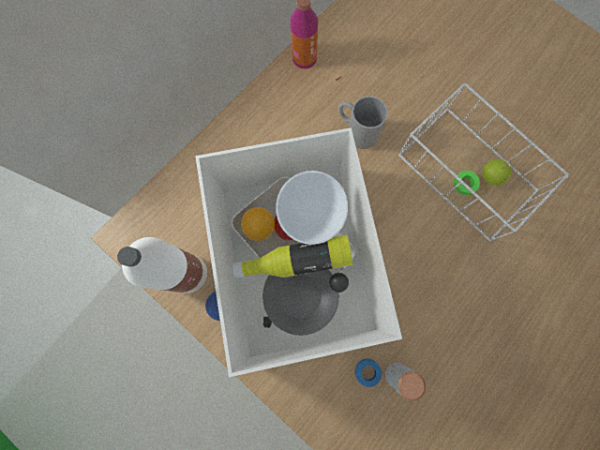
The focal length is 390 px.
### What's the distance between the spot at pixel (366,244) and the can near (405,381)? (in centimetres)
around 27.3 cm

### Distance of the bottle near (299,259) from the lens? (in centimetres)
around 73.8 cm

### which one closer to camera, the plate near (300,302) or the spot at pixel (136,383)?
the plate near (300,302)

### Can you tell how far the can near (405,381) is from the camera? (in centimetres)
around 72.9 cm

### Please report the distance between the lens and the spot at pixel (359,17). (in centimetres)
around 105.1 cm

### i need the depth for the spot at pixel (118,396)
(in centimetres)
around 169.7 cm

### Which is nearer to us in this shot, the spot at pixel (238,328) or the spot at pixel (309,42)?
the spot at pixel (238,328)

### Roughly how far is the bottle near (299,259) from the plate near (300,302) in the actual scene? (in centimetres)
around 11.4 cm

